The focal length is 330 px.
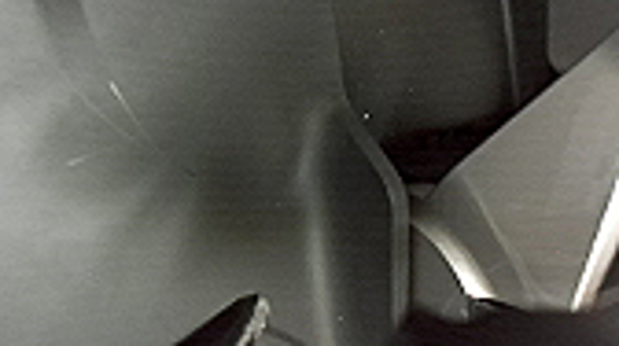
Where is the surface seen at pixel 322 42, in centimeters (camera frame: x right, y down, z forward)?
(1.0, -7.9, 18.7)

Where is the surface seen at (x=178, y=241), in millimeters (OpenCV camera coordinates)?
(-64, 30, 168)

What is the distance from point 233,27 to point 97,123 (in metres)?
0.080

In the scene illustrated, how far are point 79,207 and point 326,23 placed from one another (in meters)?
0.157

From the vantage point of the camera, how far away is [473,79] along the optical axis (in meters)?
0.278

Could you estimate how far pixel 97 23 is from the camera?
0.142 meters

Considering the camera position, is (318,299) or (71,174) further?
(318,299)

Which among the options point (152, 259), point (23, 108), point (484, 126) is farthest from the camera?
point (484, 126)

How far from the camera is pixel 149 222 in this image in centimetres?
16.1

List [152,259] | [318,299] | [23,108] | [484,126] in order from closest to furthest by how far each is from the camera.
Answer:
[23,108], [152,259], [318,299], [484,126]

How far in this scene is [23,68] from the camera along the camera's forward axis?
13.3cm

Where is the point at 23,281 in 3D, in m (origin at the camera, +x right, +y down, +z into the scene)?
(-0.122, 0.043, 0.142)

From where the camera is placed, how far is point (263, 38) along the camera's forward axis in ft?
0.571

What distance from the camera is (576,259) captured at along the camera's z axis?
0.128 metres

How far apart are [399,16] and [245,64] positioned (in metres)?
0.146

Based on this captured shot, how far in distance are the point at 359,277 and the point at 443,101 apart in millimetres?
165

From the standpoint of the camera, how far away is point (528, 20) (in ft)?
0.898

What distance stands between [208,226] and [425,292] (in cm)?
12.3

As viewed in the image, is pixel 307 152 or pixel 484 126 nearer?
pixel 307 152

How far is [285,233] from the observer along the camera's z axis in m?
0.192

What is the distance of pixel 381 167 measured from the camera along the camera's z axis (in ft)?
0.553

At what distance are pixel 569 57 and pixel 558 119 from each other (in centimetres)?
19.8

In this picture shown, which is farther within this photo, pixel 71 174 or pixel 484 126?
pixel 484 126
